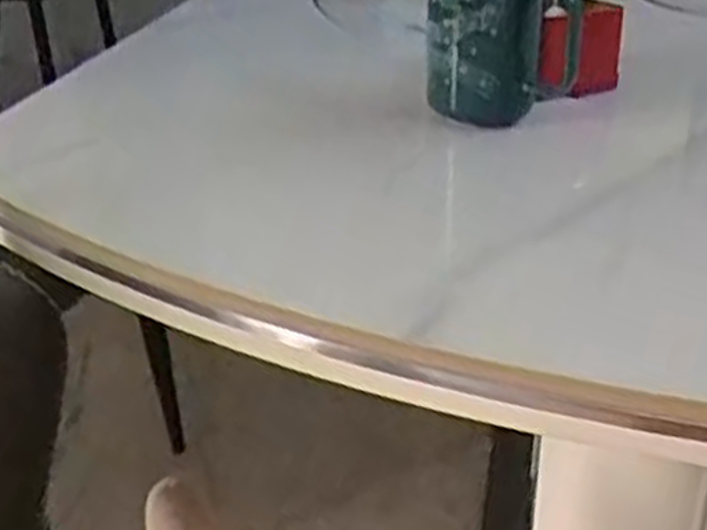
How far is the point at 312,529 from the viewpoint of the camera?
4.907 feet

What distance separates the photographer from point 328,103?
826mm

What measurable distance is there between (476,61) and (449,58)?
0.075 ft

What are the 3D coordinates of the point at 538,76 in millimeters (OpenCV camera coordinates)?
(131, -132, 711)

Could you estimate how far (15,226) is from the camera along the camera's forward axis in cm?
60.3

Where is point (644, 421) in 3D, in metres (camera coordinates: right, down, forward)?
(0.125, 0.067, 0.415)

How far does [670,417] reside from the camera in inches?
16.15

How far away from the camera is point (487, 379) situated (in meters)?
0.440

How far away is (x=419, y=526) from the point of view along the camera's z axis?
1431mm

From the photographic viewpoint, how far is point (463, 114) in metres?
0.734

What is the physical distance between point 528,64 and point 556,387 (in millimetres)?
343

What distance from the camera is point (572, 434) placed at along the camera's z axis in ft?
1.417

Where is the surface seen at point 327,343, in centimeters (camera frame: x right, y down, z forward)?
(-1.2, 3.8, 47.8)

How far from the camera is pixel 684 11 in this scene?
1.113 metres
